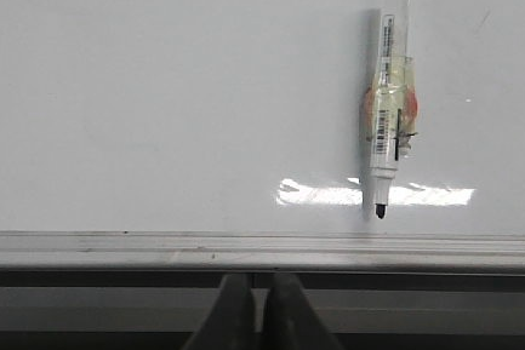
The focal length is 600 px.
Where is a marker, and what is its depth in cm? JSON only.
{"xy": [388, 141], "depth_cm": 31.0}
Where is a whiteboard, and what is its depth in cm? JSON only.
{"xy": [108, 55], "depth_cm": 33.8}
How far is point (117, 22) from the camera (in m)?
0.342
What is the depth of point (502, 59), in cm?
34.6
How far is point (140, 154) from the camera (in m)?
0.328
